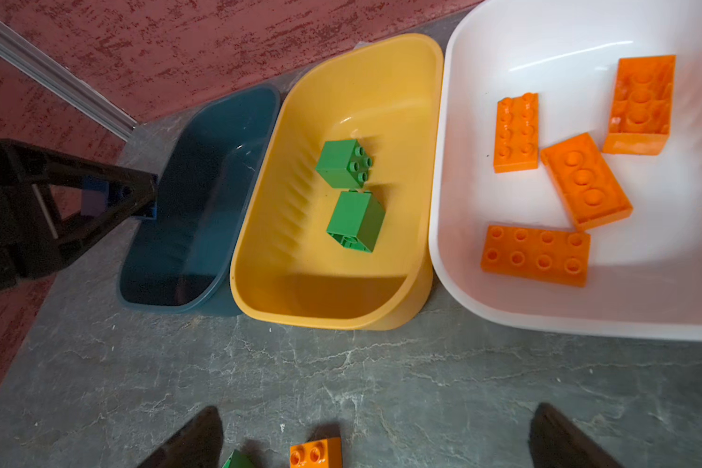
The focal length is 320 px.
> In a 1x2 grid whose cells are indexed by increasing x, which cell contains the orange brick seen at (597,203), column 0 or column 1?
column 1
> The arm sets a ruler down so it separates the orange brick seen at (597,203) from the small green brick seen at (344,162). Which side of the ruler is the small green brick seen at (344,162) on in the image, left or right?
left
